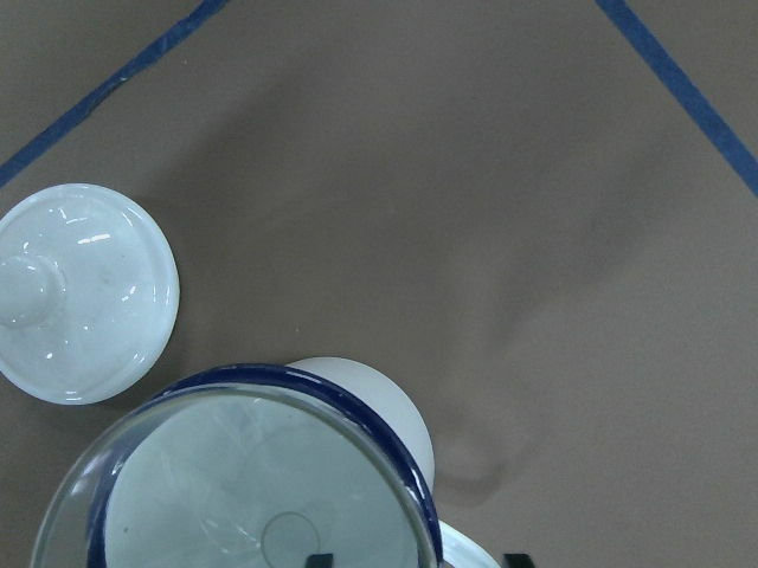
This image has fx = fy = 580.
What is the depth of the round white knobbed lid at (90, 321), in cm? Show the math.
True size ≈ 9.9 cm
Edge pixels: (90, 185), (90, 404)
Apparent size = 404 − 185 = 219 px
Distance = focal length × true size / apparent size = 580 × 9.9 / 219 = 26.2 cm
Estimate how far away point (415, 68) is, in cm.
26.3
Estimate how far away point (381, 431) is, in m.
0.167
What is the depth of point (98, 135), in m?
0.281
